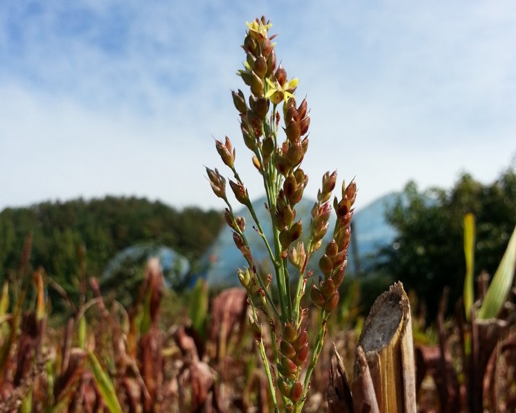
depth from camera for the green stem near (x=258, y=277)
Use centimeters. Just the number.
17.0
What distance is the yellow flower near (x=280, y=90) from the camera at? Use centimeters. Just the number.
17.2
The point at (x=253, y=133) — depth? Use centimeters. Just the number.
17.5
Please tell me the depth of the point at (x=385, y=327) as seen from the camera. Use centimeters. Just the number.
16.8
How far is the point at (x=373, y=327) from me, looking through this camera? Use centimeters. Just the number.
17.0
